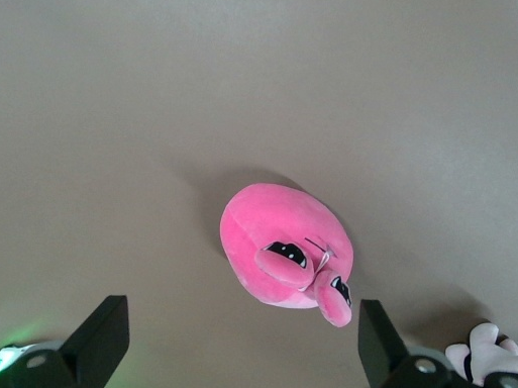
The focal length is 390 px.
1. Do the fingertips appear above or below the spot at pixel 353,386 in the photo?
above
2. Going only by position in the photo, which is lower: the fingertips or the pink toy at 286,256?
the fingertips
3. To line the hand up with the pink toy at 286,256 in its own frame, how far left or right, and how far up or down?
29 mm right and 44 mm down
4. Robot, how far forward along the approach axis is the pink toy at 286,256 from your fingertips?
243 mm
